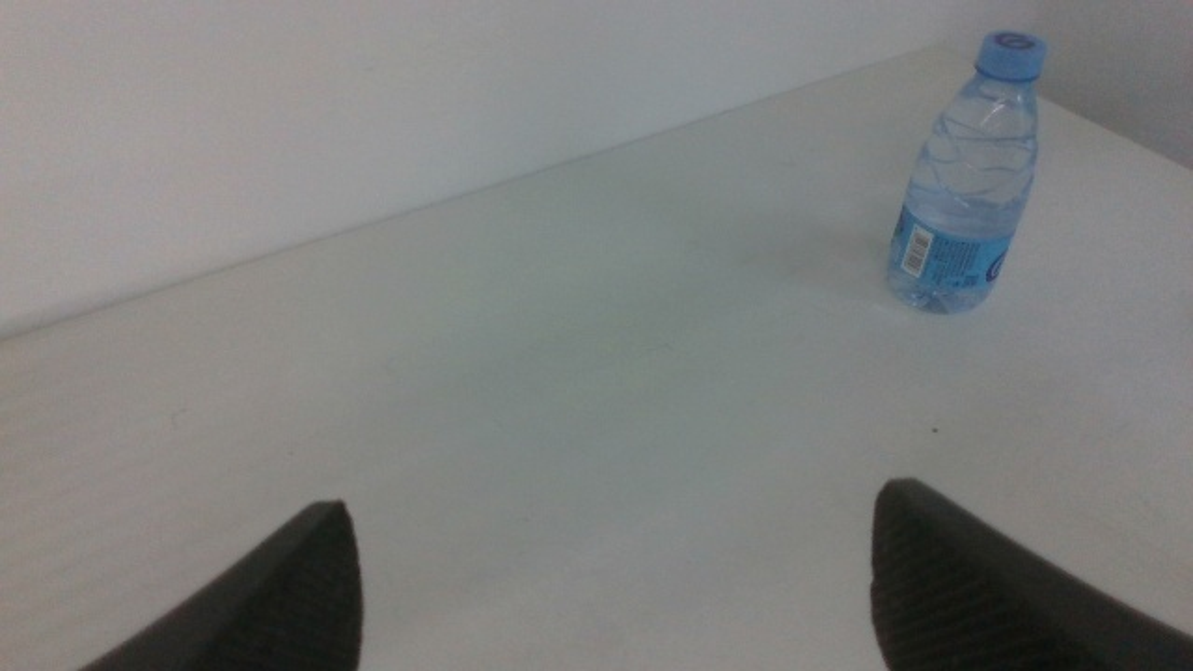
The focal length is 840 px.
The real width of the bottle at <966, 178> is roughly 0.064 m.
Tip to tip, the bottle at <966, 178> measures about 0.165 m.
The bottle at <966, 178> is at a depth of 0.465 m.
